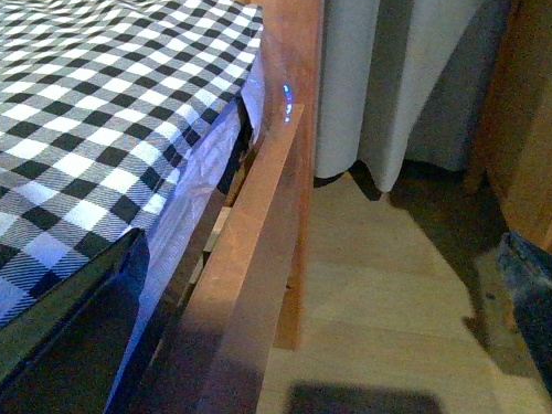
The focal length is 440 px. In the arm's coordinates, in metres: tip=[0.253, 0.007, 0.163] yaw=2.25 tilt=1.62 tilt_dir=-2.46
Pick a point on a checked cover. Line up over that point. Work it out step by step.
Checked cover: pixel (63, 105)
Going straight down, the gripper lands at: (314, 324)
Offset right in the picture ≈ -0.117 m
Offset up in the picture ≈ 0.121 m
Picture right, in the arm's axes = (cos(yaw), sin(yaw)) = (cos(2.25), sin(2.25)) = (-0.628, 0.778)
Picture up, in the arm's axes = (-sin(yaw), cos(yaw)) = (-0.778, -0.628)
Move = offset right * picture right + offset up * picture up = -0.117 * (-0.628, 0.778) + 0.121 * (-0.778, -0.628) = (-0.021, -0.167) m
New position = tip + move = (0.253, 0.007) + (-0.021, -0.167) = (0.232, -0.160) m
Length of the move = sqrt((-0.021)^2 + (-0.167)^2) = 0.168 m
Lined up before the move (within 0.02 m)? 0.168 >= 0.02, so no
